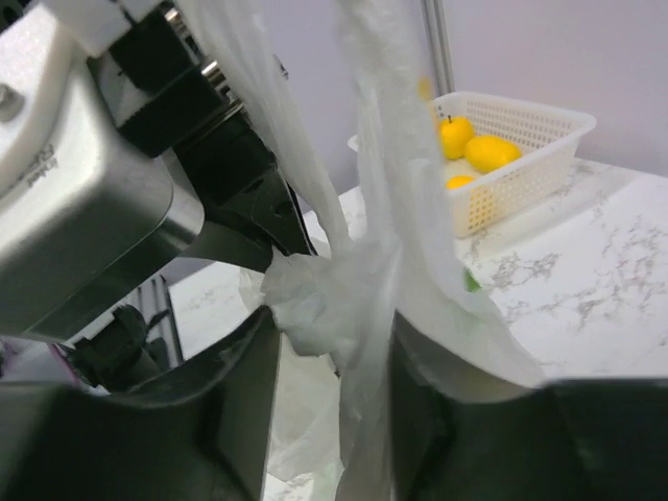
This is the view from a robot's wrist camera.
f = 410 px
From where this photo was taken, how far away is the surface at (294, 15)? In centimeters, please. Answer in JSON. Answer: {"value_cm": 72.8}
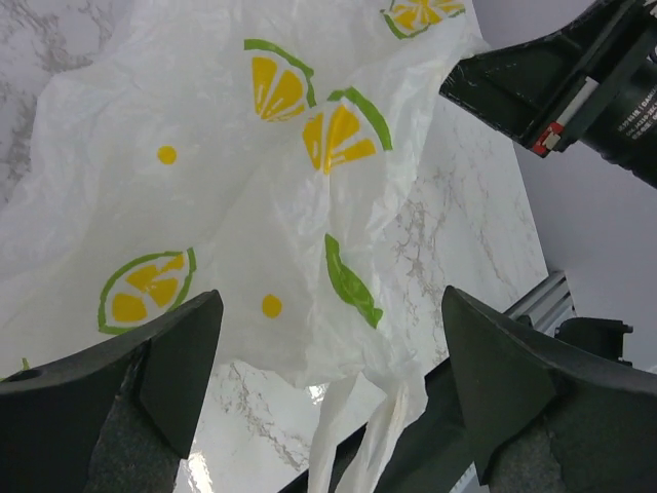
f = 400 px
From where this photo was taken, how far away is the surface at (567, 105)? In centimeters, please. Answer in JSON. Answer: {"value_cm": 23.8}
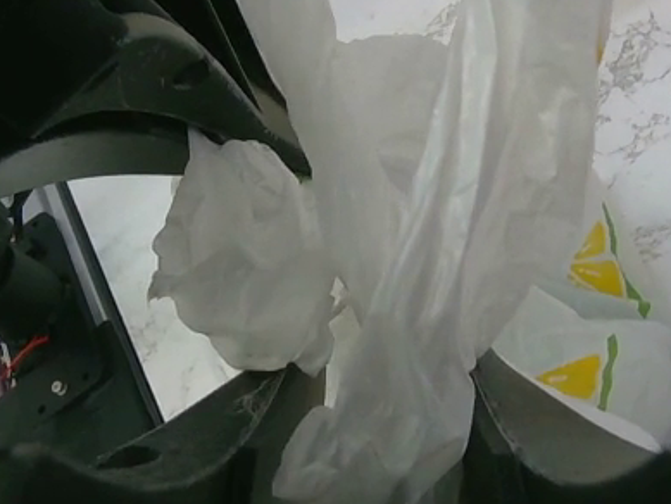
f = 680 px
From where this photo was taken, how far away is the surface at (140, 132)? In centimeters, please. Answer in JSON. Answer: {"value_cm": 13.8}
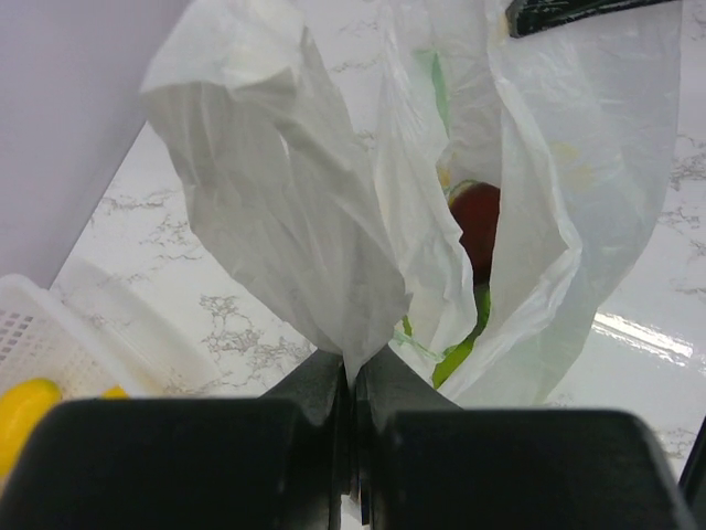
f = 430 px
From where this photo was taken, how far away is the surface at (228, 371)? In centimeters, please. Answer in JSON. Answer: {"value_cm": 47.1}
